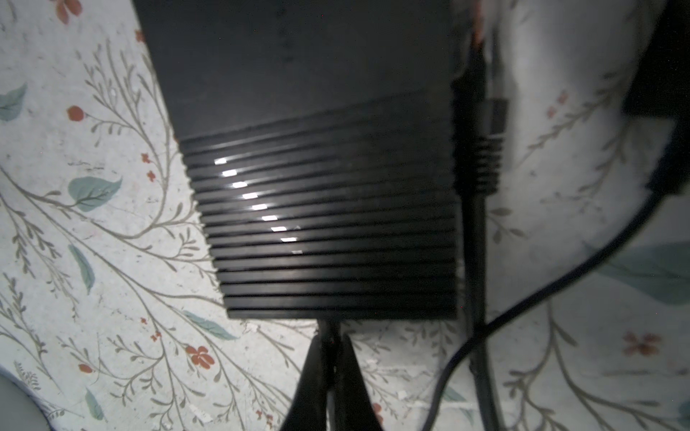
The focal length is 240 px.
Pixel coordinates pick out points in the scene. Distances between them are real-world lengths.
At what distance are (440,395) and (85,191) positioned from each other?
6.86 inches

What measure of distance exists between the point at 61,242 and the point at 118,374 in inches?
3.23

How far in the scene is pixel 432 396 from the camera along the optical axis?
103 millimetres

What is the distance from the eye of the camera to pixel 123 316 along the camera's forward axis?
0.419 ft

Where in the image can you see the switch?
(317, 187)

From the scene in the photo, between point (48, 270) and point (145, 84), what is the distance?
0.120 m

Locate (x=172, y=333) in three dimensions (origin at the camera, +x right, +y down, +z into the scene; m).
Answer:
(-0.081, 0.059, 0.124)

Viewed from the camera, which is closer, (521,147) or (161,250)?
(521,147)

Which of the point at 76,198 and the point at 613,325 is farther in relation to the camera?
the point at 76,198

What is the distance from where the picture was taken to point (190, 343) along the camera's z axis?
0.124 metres

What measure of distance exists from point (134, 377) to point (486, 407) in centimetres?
18.5

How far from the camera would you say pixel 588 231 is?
7.2 centimetres

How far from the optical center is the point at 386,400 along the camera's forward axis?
0.356 feet

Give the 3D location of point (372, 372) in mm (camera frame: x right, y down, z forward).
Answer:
(18, 66, 105)

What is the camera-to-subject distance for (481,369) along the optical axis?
0.299ft

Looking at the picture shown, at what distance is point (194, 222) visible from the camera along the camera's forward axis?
0.100 m

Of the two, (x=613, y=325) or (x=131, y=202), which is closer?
(x=613, y=325)

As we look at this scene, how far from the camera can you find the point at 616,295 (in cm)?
7.6
